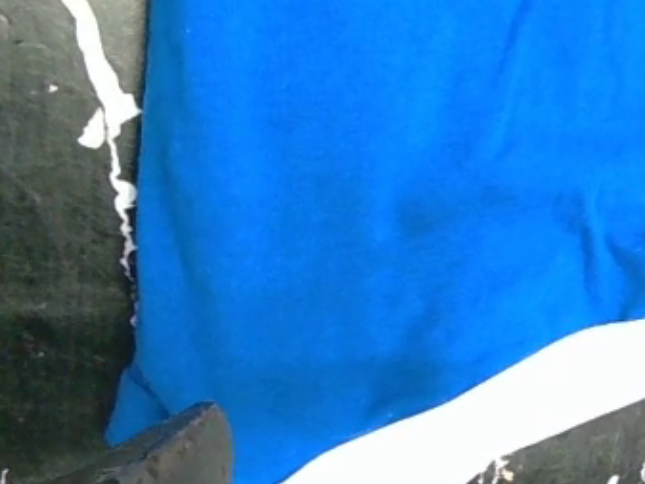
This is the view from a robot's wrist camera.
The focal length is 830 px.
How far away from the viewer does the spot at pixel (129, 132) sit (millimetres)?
180 millimetres
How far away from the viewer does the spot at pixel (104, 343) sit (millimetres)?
188 millimetres
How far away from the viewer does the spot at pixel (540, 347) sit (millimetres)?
208 millimetres
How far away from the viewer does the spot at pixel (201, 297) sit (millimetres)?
184 millimetres
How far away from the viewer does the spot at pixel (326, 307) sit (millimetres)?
190 millimetres
